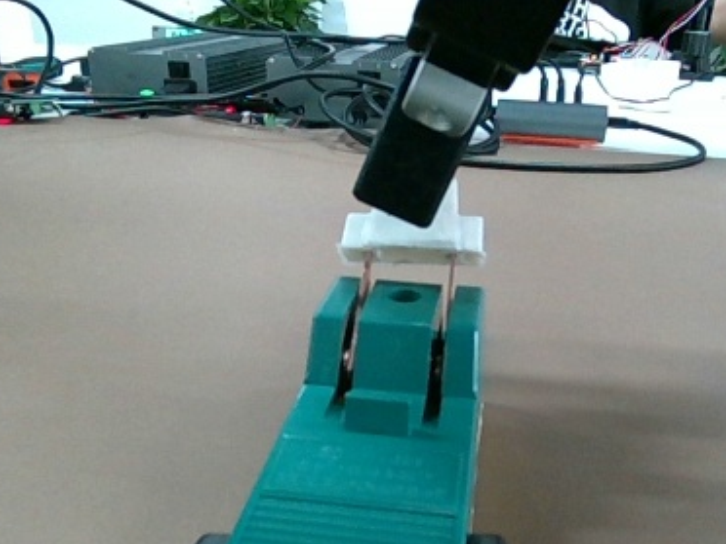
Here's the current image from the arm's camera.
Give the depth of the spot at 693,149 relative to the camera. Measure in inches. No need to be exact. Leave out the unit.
24
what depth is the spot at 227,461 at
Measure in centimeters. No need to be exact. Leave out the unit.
21
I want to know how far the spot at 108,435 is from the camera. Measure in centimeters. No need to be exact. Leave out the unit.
22
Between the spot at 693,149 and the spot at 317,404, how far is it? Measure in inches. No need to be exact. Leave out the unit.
21
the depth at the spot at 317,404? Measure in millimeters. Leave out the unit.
178
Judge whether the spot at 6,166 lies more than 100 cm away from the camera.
nope
